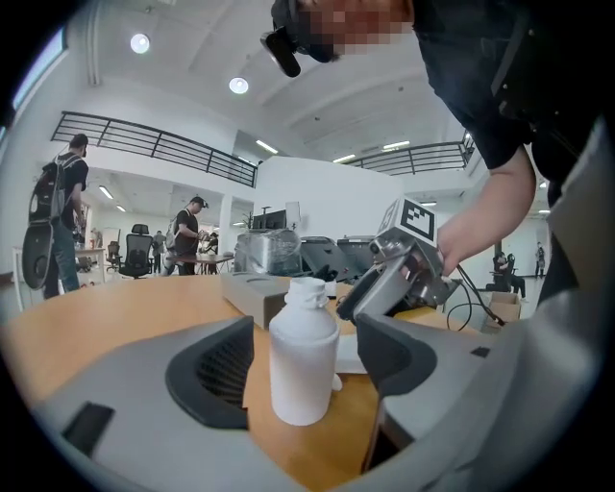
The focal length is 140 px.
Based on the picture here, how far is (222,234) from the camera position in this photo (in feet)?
16.229

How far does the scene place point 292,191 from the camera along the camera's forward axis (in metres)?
4.407

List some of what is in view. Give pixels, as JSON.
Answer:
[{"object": "railed mezzanine", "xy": [155, 144]}]

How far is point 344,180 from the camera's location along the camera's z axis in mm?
3367

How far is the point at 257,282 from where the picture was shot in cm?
46.5

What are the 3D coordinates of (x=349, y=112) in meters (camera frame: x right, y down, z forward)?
(1.996, -6.181, 5.303)

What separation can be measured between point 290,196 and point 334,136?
5.632m

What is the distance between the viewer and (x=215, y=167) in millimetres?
4587

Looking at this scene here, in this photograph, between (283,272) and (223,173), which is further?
(223,173)

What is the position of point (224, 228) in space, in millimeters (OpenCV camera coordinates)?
(-3125, -570, 5010)

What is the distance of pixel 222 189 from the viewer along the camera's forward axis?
4716 mm

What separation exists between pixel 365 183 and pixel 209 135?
5.939 meters

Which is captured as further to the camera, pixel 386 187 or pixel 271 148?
pixel 271 148

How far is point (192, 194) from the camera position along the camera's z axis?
4617 mm

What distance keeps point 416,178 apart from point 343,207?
312.0cm

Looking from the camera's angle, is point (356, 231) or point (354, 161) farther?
point (354, 161)

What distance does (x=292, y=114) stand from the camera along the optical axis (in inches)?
223.39

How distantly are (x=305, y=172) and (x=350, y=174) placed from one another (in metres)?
1.481
